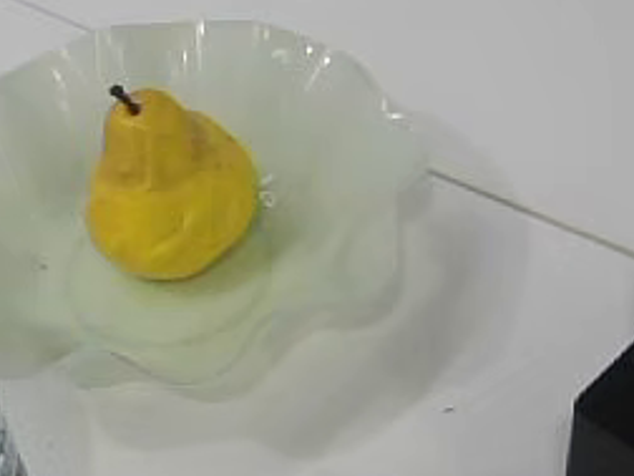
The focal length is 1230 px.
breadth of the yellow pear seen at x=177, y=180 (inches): 2.8
